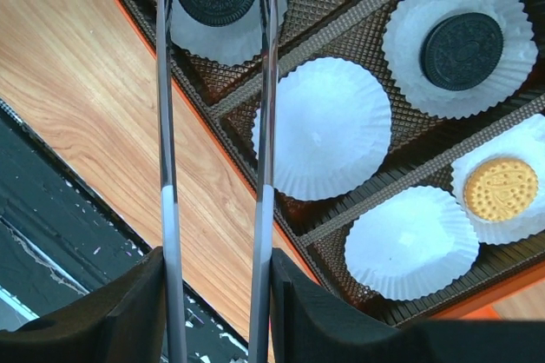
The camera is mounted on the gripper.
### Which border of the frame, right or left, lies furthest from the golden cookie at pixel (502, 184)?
left

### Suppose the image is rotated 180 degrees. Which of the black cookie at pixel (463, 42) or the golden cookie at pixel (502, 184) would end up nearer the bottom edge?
the black cookie

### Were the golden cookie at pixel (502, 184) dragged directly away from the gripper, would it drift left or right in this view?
right

